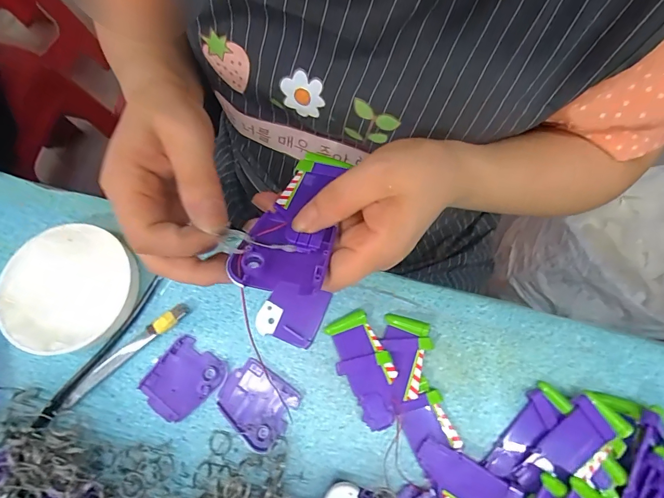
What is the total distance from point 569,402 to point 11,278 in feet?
1.530

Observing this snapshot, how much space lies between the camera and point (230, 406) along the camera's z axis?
0.303 m

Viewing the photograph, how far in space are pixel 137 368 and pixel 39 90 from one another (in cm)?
75.6

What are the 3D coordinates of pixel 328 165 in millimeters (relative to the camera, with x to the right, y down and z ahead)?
(-3, -60, 264)

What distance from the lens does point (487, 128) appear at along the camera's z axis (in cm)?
25.8

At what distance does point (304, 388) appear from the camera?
0.308 metres

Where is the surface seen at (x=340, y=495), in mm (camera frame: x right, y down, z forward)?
(6, 176, 263)

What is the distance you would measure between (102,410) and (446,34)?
374mm

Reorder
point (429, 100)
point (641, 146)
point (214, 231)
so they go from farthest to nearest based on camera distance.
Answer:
1. point (641, 146)
2. point (429, 100)
3. point (214, 231)

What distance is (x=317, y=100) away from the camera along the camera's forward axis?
0.877ft

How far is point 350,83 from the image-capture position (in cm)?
25.4

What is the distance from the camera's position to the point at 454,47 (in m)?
0.219

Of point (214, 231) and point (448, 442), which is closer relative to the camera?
point (214, 231)

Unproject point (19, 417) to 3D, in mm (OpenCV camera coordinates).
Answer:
(-242, 130, 286)

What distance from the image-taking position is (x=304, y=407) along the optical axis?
304 millimetres

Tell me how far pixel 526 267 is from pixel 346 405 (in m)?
0.614

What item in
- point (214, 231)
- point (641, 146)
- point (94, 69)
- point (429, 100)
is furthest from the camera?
point (94, 69)

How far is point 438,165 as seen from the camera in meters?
0.216

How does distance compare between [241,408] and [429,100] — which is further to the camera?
[241,408]

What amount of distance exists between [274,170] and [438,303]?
0.640ft

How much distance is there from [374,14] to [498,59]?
0.078 meters

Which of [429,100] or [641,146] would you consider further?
[641,146]

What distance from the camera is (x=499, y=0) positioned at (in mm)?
198
